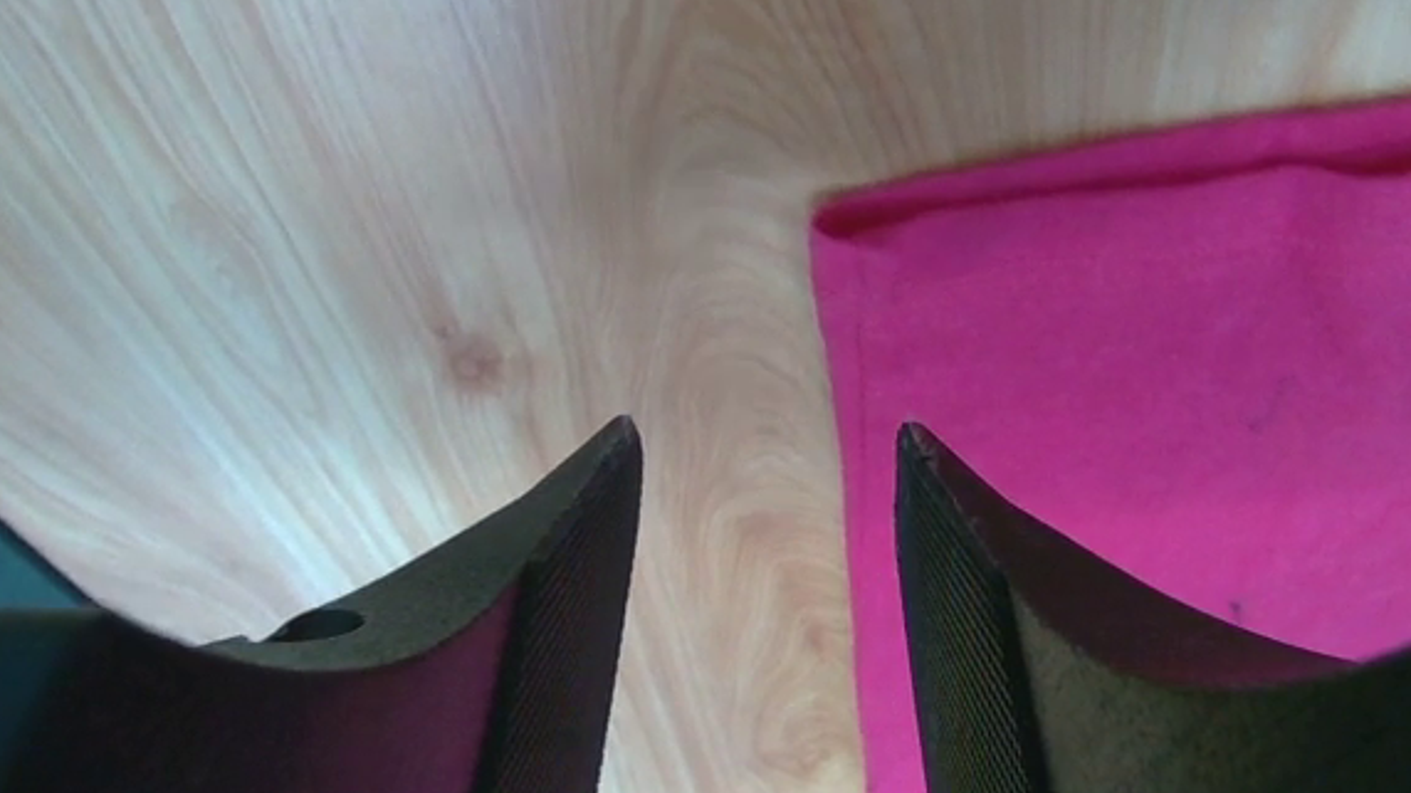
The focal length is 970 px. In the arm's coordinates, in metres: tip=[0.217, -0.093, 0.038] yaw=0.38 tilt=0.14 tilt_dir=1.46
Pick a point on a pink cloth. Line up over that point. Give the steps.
Pink cloth: pixel (1239, 349)
Going straight down, the gripper lands at: (753, 308)
Error right in the image ~ 0.093 m
Error up in the image ~ -0.012 m
Image right, in the arm's axes = (cos(yaw), sin(yaw)) = (cos(0.38), sin(0.38)) = (0.929, 0.371)
Image up, in the arm's axes = (-sin(yaw), cos(yaw)) = (-0.371, 0.929)
Move = error right * image right + error up * image up = 0.093 * (0.929, 0.371) + (-0.012) * (-0.371, 0.929) = (0.091, 0.023) m
Target = tip + move = (0.217, -0.093) + (0.091, 0.023) = (0.308, -0.070) m
Length of the move = sqrt(0.091**2 + 0.023**2) = 0.094 m
Lined up before moving (within 0.02 m)? 0.094 >= 0.02, so no
